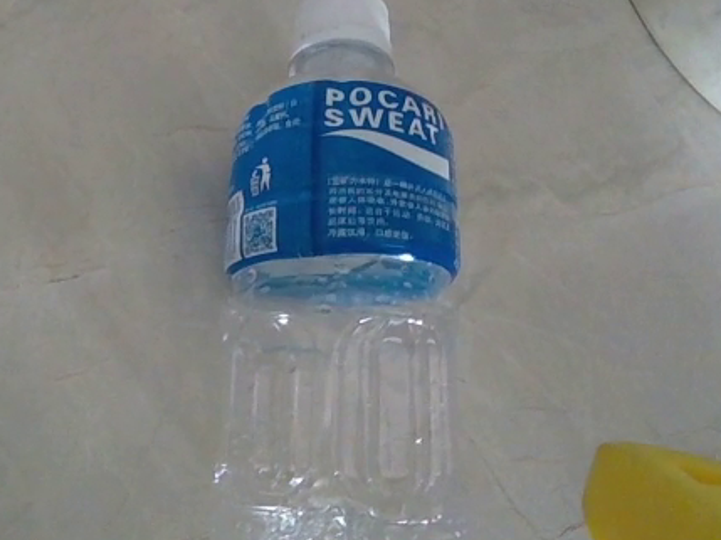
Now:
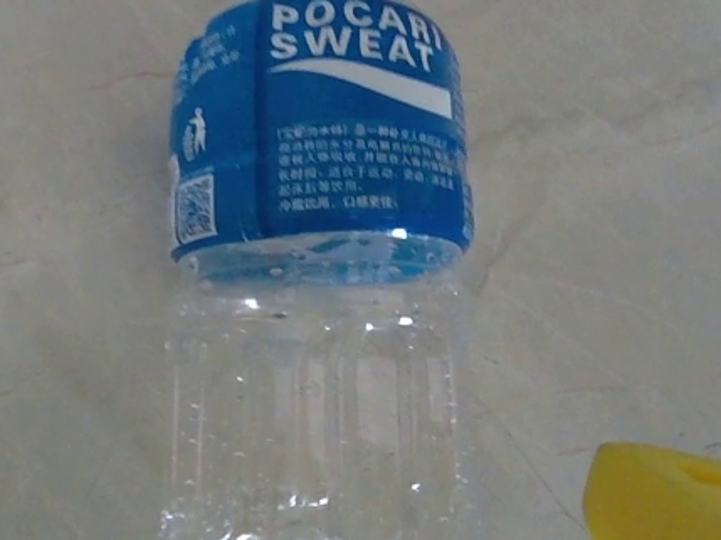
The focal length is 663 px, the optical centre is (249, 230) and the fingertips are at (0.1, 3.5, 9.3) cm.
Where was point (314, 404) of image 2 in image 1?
[347, 378]
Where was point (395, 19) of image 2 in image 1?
[413, 105]
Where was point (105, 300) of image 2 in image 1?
[164, 303]
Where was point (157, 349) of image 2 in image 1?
[201, 345]
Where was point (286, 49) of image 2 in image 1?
[336, 120]
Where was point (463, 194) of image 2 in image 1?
[455, 235]
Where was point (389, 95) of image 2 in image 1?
[408, 159]
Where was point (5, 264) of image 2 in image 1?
[85, 269]
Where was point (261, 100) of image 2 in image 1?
[316, 155]
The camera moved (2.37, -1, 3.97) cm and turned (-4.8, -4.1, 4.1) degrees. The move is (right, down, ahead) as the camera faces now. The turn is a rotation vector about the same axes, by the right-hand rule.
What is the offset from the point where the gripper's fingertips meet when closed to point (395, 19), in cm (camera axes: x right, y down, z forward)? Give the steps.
Same point in image 1: (413, 105)
Lens distortion: small
Without the rotation = (413, 105) rotated by (4.8, 4.1, -4.1) degrees = (456, 30)
Disparity in x = 456 - 395 = 61 px
Pixels from centre = 456 - 249 = 207 px
Depth = (focal length * move right - pixels from centre * move ahead) / disparity = (663 * 2.37 - 207 * 3.97) / 61 = (1571.31 - 821.79) / 61 = 749.52 / 61 = 12.3 cm
Right of the camera = (x - centre x) * depth / focal length = (395 - 249) * 12.3 / 663 = 2.7 cm
Down from the camera = (y - centre y) * depth / focal length = (19 - 230) * 12.3 / 663 = -3.9 cm
From the fingertips = (right, down, depth) - fingertips = (2.7, -3.9, 12.3) - (0.1, 3.5, 9.3) = (2.6, -7.4, 3.0) cm
Between the fingers? no
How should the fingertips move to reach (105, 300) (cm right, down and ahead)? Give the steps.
Same point in image 1: (164, 303)
Lens distortion: small
Without the rotation = (164, 303) rotated by (4.8, 4.1, -4.1) degrees = (216, 251)
Disparity in x = 216 - 105 = 111 px
Pixels from centre = 216 - 249 = -33 px
Depth = (focal length * move right - pixels from centre * move ahead) / disparity = (663 * 2.37 - (-33) * 3.97) / 111 = (1571.31 - (-131.01)) / 111 = 1702.32 / 111 = 15.3 cm
Right of the camera = (x - centre x) * depth / focal length = (105 - 249) * 15.3 / 663 = -3.3 cm
Down from the camera = (y - centre y) * depth / focal length = (300 - 230) * 15.3 / 663 = 1.6 cm
From the fingertips = (right, down, depth) - fingertips = (-3.3, 1.6, 15.3) - (0.1, 3.5, 9.3) = (-3.4, -1.9, 6.0) cm
Between the fingers? no
